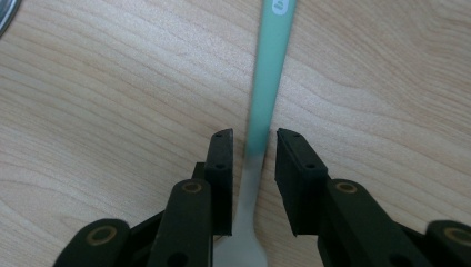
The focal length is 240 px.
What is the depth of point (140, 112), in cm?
11.9
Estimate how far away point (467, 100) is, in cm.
12.1
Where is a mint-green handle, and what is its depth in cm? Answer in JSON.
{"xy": [273, 18], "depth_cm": 10.9}
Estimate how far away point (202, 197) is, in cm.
6.5
